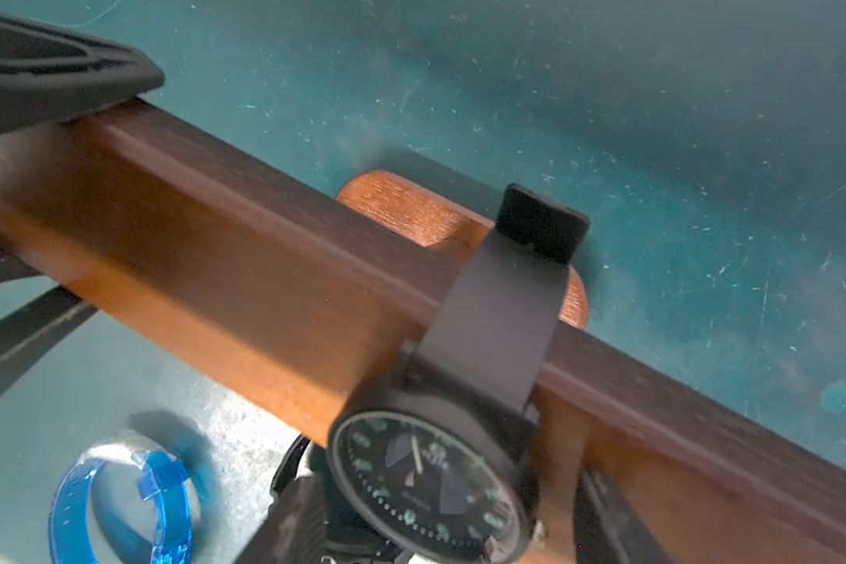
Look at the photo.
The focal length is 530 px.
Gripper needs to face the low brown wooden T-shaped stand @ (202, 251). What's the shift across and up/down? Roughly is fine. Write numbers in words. Fifty-two millimetres left, then twenty-nine millimetres up
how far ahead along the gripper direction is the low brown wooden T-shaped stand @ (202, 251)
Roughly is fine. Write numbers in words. Thirty-four millimetres
